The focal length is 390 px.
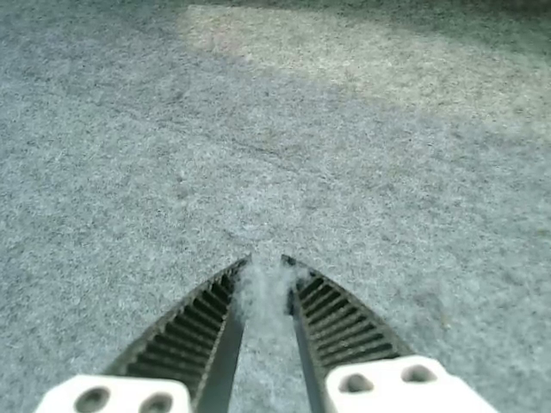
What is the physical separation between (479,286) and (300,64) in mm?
194

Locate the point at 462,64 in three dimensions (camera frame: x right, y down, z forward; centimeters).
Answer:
(13.1, -9.9, 27.3)

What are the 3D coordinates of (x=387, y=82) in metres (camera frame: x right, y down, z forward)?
(0.078, -0.086, 0.271)

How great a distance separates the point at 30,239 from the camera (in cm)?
23.3

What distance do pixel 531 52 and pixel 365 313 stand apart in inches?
10.50

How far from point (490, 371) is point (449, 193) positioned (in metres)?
0.094

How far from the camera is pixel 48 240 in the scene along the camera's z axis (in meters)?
0.231

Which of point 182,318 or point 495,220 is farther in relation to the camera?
point 495,220

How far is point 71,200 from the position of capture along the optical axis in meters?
0.245

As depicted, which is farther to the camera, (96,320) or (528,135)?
(528,135)

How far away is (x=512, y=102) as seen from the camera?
0.821ft

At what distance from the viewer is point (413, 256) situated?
203mm

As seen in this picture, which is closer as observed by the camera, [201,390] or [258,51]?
[201,390]

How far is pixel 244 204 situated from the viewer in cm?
23.1

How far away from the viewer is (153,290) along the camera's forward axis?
20.8cm

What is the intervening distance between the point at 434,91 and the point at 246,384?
0.707 ft

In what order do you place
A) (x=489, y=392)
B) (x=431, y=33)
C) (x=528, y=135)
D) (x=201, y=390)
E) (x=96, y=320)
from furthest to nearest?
(x=431, y=33) → (x=528, y=135) → (x=96, y=320) → (x=489, y=392) → (x=201, y=390)

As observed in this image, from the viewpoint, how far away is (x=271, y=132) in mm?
258

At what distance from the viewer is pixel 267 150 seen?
0.250 meters

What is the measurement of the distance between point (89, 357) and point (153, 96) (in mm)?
182

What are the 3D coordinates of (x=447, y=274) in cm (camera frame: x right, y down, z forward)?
(8.7, 3.5, 19.6)

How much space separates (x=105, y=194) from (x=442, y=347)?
208 mm

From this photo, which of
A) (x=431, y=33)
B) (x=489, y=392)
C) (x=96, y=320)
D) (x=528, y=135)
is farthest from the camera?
(x=431, y=33)
